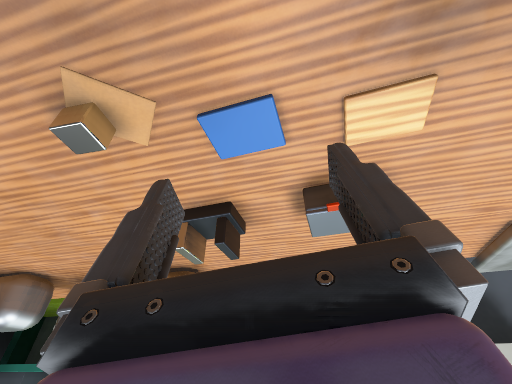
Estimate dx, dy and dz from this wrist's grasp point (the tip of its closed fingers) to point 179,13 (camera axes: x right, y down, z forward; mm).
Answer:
(-68, -159, 76)

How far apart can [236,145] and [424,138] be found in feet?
0.876

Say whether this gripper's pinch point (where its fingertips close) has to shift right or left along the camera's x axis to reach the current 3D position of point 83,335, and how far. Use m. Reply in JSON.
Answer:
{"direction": "left", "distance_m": 0.039}

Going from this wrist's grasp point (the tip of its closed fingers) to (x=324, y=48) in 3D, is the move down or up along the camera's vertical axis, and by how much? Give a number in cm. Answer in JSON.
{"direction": "up", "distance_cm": 14.1}

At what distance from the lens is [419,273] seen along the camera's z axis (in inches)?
2.17

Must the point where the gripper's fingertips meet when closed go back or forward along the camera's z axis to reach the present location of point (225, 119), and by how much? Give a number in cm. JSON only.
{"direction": "forward", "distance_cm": 15.9}

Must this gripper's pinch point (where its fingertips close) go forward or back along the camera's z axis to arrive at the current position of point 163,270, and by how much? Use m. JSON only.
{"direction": "back", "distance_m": 0.035}

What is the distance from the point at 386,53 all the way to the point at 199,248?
1.432ft

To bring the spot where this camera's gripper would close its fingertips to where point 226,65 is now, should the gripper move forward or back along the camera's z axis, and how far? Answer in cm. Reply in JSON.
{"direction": "forward", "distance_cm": 11.5}

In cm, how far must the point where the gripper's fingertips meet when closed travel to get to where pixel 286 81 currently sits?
18.1

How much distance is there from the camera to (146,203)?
0.128 m

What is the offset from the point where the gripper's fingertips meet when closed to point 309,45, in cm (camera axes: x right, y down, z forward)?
(5.8, -14.3, 9.9)

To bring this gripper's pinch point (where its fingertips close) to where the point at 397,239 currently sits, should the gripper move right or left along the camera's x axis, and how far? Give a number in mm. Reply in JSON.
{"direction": "right", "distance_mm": 40}

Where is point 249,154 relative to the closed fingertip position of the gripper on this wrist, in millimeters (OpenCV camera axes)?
(-7, -51, 223)

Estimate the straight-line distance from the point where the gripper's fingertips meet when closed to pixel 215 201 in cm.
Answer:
33.4

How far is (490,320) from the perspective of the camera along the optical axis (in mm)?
1553

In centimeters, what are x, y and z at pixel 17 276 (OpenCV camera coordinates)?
(-75.0, 26.6, 77.9)

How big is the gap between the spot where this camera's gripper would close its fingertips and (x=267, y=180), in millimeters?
275

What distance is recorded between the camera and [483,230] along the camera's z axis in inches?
22.72
